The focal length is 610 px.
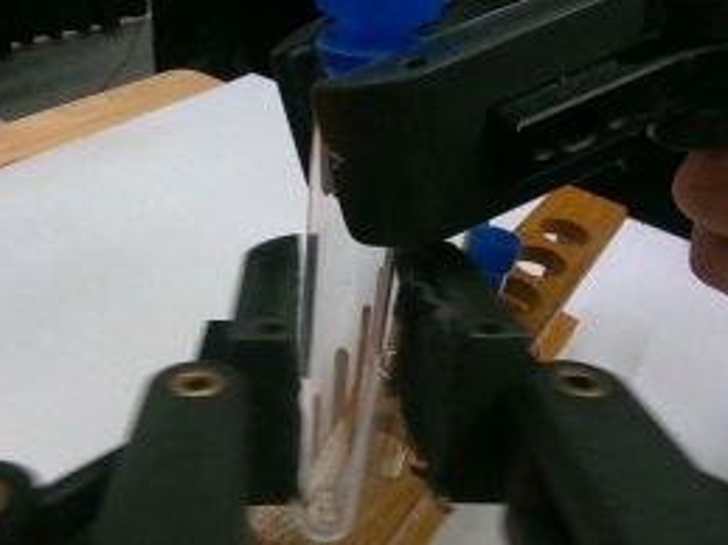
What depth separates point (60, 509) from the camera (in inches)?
2.35

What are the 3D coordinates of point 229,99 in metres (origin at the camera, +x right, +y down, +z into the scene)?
(-0.124, -0.158, 0.546)

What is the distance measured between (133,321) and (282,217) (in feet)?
0.440

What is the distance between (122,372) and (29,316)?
0.066m

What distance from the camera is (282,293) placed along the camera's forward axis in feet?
0.281

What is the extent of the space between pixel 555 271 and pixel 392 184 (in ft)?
0.676

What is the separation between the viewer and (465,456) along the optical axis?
0.081m

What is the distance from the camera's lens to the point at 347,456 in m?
0.096

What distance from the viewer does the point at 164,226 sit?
0.380 meters

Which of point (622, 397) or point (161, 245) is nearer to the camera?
point (622, 397)

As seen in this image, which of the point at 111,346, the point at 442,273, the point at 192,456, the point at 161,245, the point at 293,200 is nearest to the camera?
the point at 192,456

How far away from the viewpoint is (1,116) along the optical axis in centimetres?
165.8

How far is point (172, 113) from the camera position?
0.509 meters

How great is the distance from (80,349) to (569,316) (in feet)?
0.859

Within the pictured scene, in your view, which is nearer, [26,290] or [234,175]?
[26,290]

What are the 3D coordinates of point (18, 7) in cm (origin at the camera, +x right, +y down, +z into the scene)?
(-119.1, -91.9, 195.8)

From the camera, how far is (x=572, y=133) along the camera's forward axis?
0.078 m
